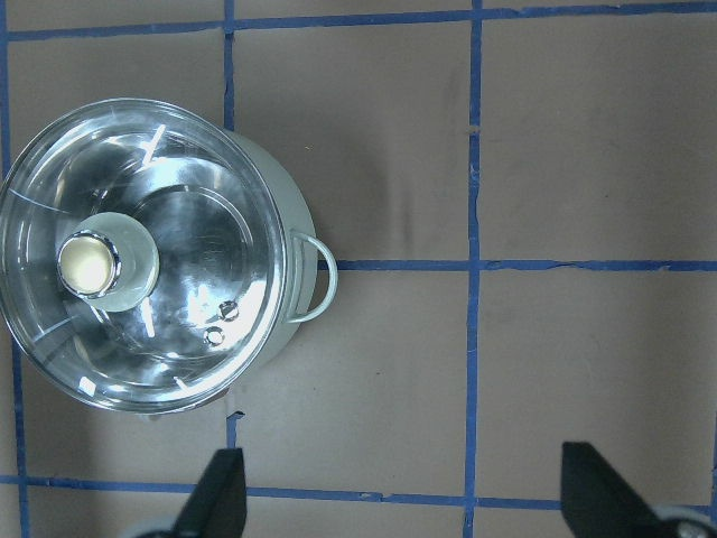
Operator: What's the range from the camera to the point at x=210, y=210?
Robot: 49.7 centimetres
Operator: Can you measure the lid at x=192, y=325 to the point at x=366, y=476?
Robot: 23.3 centimetres
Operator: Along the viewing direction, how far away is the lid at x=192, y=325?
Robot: 49.4 centimetres
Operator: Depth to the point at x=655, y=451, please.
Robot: 50.4 centimetres
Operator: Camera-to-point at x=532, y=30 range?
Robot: 49.0 centimetres
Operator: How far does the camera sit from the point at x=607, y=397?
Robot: 50.6 centimetres
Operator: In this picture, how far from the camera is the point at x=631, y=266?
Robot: 49.6 centimetres
